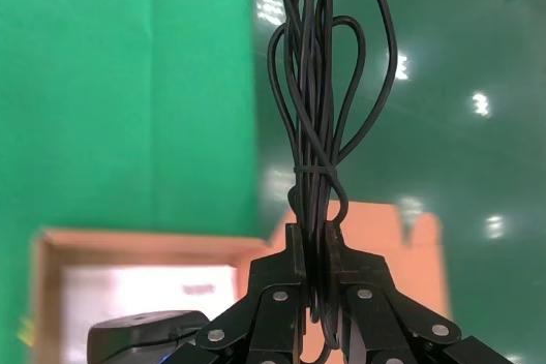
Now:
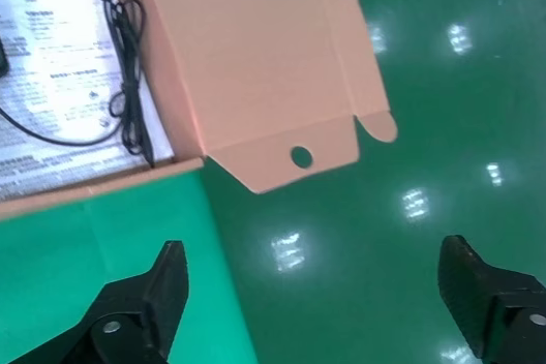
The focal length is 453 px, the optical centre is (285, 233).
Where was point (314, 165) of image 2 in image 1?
out of view
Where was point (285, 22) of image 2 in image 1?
out of view
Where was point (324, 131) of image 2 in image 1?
out of view
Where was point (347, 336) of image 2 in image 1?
out of view
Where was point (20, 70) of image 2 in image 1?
out of view
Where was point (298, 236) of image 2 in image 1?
out of view
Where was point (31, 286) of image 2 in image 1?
out of view
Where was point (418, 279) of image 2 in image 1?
out of view
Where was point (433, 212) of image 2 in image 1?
out of view
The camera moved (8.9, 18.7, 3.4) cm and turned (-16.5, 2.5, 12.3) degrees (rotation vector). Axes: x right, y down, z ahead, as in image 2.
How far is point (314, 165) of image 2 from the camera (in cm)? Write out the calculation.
In image 1: out of view, so can't triangulate
Estimated depth ~ 39.7 cm
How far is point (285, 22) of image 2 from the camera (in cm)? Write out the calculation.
In image 1: out of view, so can't triangulate
Estimated depth ~ 40.3 cm
